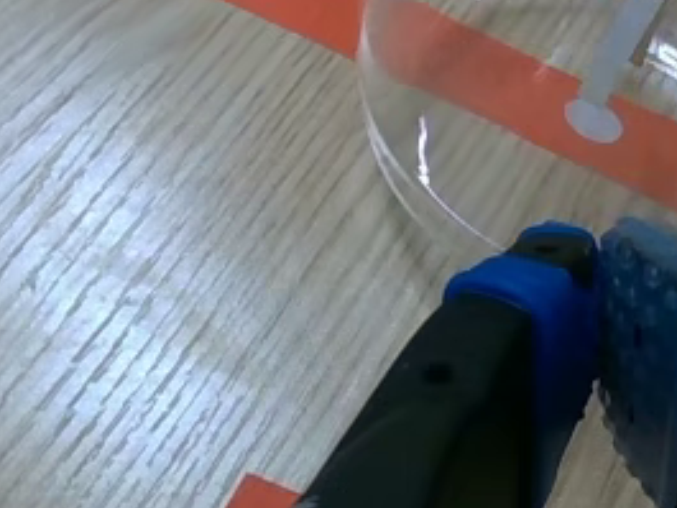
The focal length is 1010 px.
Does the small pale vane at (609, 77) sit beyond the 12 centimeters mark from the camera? yes
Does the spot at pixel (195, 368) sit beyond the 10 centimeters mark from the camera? yes
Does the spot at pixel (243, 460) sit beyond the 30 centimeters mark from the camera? no
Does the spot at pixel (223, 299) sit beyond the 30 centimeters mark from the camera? no
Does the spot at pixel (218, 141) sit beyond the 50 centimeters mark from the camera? no
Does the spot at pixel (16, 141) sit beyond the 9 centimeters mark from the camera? yes
